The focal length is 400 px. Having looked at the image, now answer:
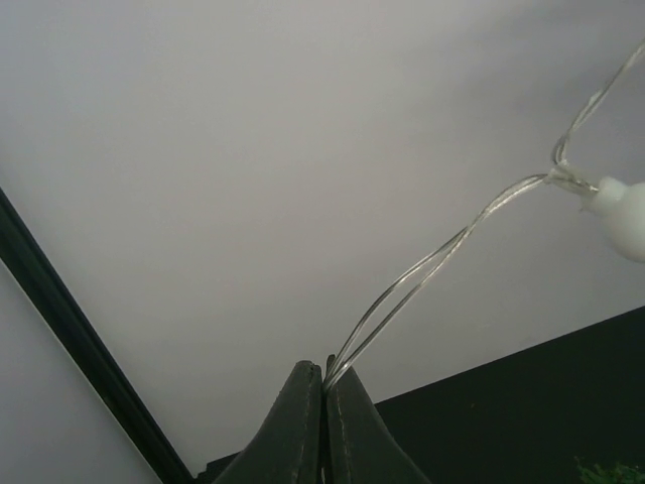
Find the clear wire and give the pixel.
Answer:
(433, 265)

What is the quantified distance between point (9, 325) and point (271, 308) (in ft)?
1.02

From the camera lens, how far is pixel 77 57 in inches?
16.78

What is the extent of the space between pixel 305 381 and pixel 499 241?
1.928ft

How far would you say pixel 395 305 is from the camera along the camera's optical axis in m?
0.61

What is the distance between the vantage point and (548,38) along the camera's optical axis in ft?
1.63

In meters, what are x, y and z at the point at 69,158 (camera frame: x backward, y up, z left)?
(-0.462, 0.101, 0.300)

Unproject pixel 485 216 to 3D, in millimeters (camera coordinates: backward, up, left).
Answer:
(-568, 41, -232)

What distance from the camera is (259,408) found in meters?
0.65

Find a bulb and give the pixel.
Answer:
(625, 214)

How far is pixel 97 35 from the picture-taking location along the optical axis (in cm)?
42.1

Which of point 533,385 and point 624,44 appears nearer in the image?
point 624,44

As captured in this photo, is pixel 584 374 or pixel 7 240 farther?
pixel 584 374

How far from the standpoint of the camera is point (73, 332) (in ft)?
1.69

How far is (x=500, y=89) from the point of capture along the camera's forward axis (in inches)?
20.12

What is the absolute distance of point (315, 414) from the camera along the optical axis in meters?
0.07

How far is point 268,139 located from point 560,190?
1.420ft

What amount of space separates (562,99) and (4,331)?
2.437 feet

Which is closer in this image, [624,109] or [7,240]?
[7,240]
